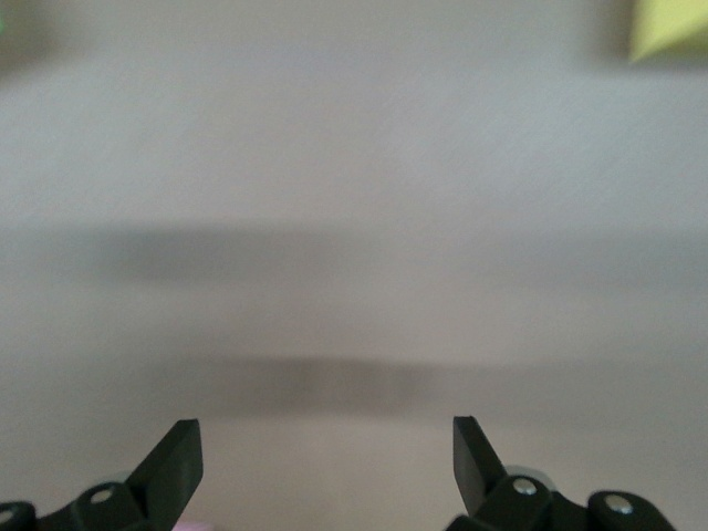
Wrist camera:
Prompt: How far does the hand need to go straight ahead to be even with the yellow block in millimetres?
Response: 44 millimeters

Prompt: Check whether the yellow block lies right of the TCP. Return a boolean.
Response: True

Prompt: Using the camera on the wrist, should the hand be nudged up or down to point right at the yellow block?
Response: Up

